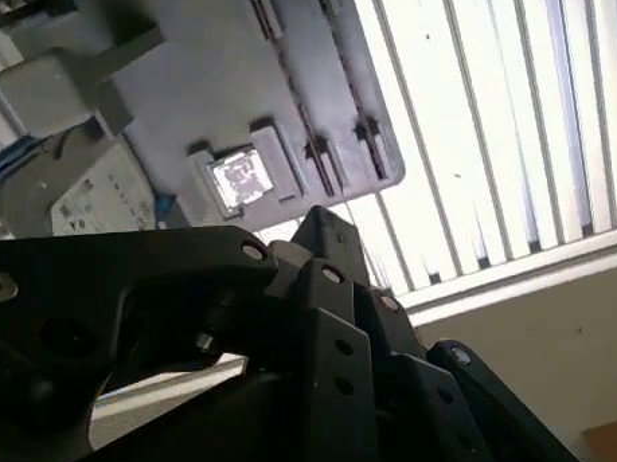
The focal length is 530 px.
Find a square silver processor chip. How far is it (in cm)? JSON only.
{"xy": [239, 173], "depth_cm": 36.3}
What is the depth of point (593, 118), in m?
0.356
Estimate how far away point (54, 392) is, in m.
0.066
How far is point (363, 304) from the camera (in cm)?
12.2
